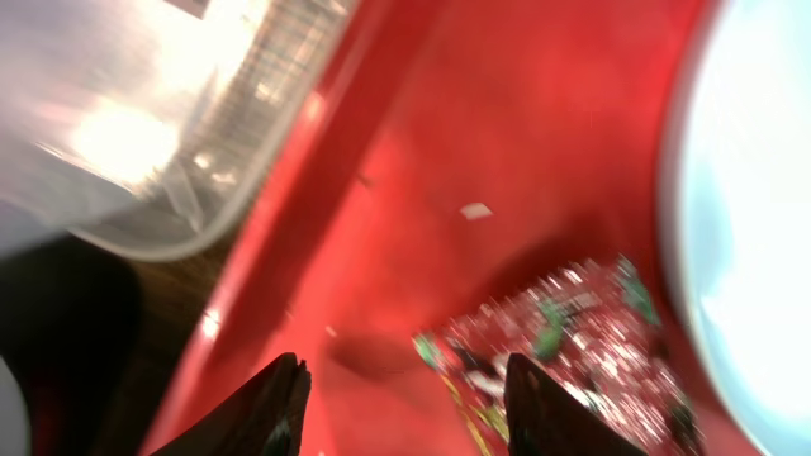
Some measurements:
**Looking from the red snack wrapper seen at (x=578, y=322) in the image, is the red tray seen at (x=488, y=101) up or down?**
Up.

**Moving left or right — which one takes the gripper toward the red snack wrapper seen at (x=578, y=322)?**
Right.

**Is the gripper to the right or left of the red tray seen at (x=488, y=101) in the image?**
Left.

**Would a 26 mm forward shift leave the gripper's fingertips short of the red snack wrapper seen at (x=578, y=322)? Reply YES or NO.**
NO.

**Is 20 mm forward too short, in the sense that the gripper's fingertips would stop short of the red tray seen at (x=488, y=101)? Reply YES or NO.**
YES.

